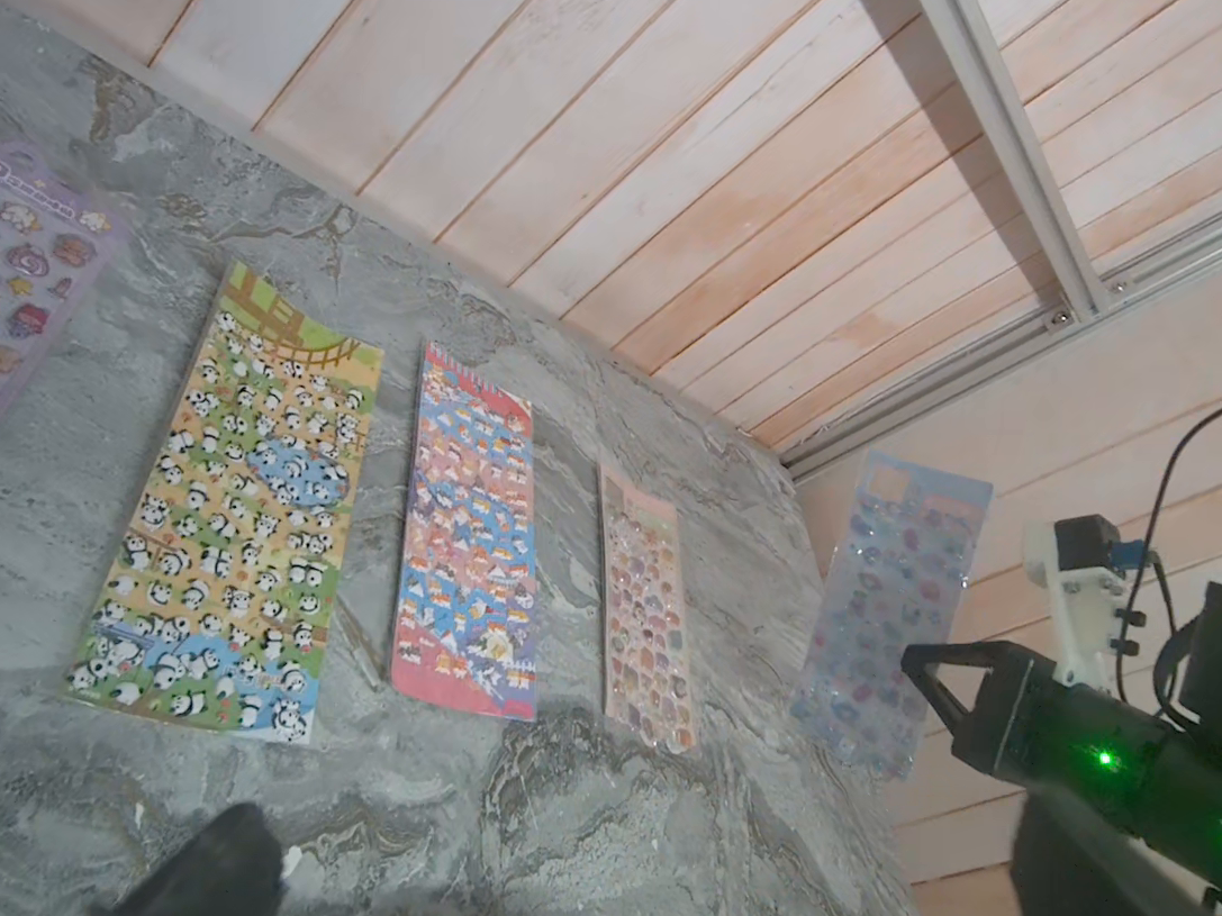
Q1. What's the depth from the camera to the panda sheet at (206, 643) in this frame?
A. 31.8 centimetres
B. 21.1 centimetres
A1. A

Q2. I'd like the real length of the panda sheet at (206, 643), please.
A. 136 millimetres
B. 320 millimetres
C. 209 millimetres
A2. C

